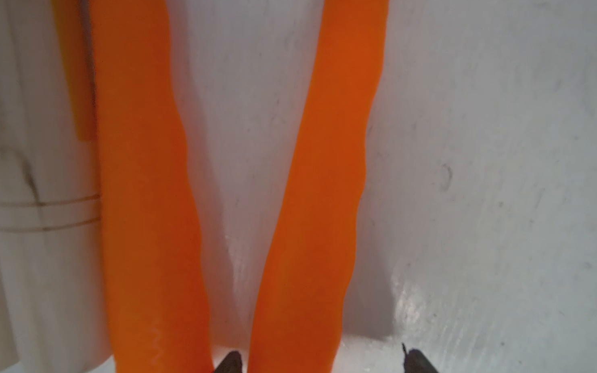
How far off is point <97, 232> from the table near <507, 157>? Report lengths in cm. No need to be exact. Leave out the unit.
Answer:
13
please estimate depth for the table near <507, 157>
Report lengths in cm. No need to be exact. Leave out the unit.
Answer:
9
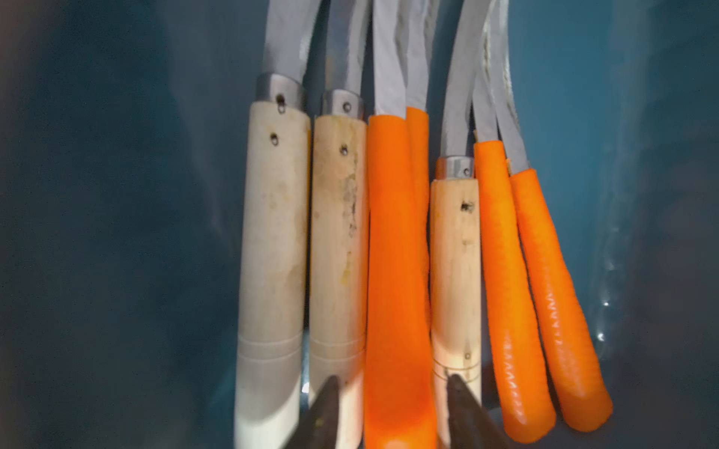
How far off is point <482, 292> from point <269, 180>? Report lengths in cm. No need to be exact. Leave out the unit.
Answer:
12
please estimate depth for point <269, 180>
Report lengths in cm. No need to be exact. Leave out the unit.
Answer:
9
